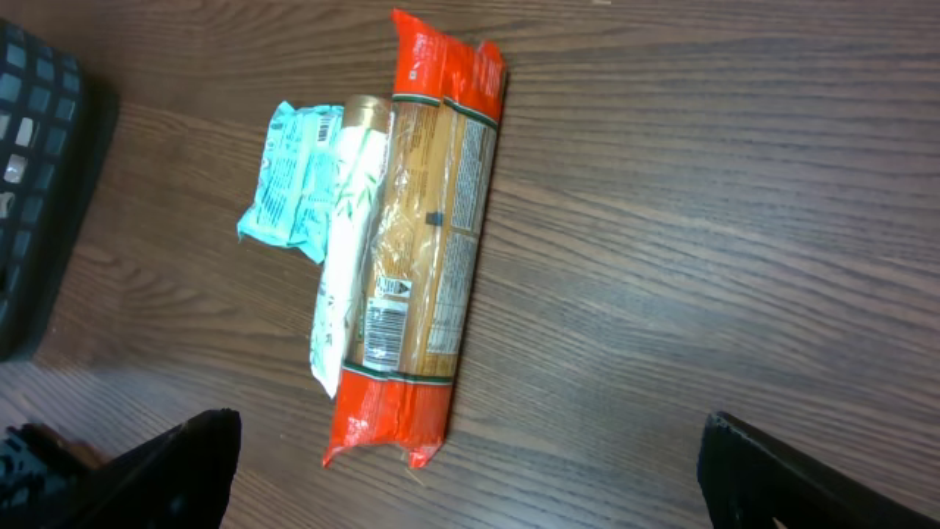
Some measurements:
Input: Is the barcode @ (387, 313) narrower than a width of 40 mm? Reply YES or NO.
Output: YES
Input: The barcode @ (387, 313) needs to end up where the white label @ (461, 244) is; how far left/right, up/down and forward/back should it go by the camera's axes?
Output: right: 48 mm, up: 45 mm, forward: 22 mm
